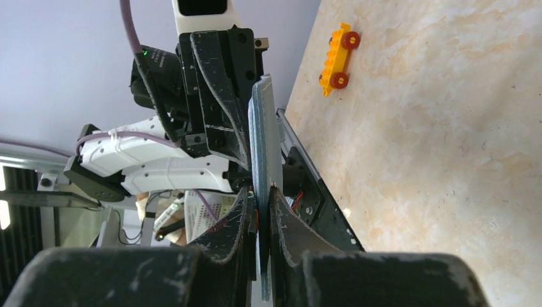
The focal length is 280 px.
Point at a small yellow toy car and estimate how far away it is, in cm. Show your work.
Pixel: (345, 39)
Opposite edges: (328, 94), (349, 25)
Size in the image = sqrt((349 - 328)^2 + (94 - 25)^2) = 72 px
Physical size: about 11.4 cm
Depth = focal length * physical size / size in the image = 280 * 11.4 / 72 = 44.3 cm
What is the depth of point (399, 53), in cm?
34.6
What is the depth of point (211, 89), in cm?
21.3
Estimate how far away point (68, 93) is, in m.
0.668
